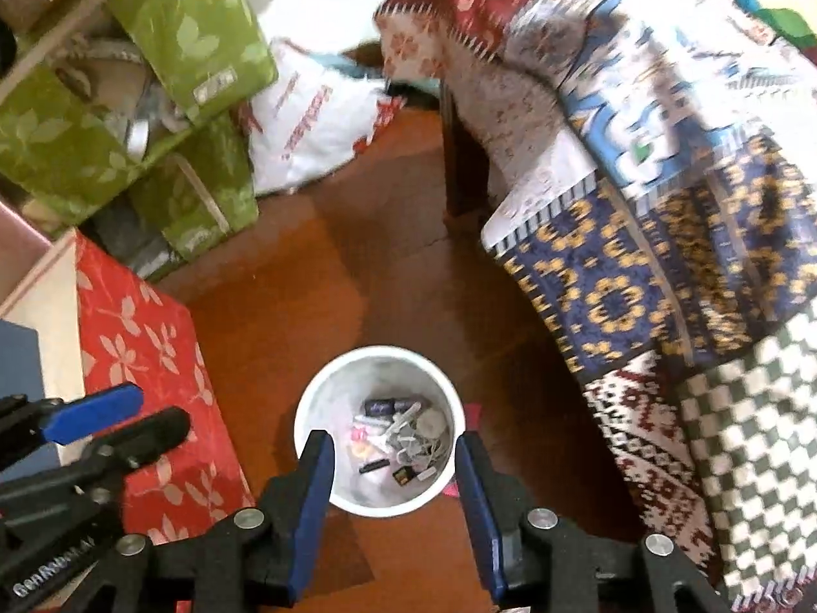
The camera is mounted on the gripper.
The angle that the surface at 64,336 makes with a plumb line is 89 deg.
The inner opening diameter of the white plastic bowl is 6.6 inches.
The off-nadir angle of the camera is 23 deg.
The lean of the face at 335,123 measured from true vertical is 8 deg.
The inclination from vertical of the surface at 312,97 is 25 deg.
